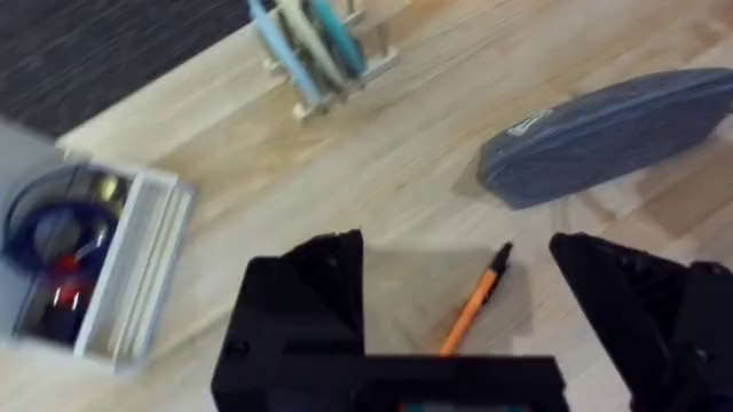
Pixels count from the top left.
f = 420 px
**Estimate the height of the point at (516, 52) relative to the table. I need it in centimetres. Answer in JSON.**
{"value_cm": 0.0}

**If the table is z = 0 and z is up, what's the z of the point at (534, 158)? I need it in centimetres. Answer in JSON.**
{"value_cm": 7.6}

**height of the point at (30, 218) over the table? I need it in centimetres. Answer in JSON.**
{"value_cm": 7.5}

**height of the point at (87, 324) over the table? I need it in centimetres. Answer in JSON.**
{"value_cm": 4.4}

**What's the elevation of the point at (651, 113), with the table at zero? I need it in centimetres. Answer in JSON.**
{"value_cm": 9.2}

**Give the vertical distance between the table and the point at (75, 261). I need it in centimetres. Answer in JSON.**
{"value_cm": 3.5}

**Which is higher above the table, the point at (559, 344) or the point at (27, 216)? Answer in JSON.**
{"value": "point at (27, 216)"}

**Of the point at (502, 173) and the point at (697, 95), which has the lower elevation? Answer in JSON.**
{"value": "point at (502, 173)"}

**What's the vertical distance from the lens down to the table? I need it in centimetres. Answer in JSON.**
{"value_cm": 41.8}

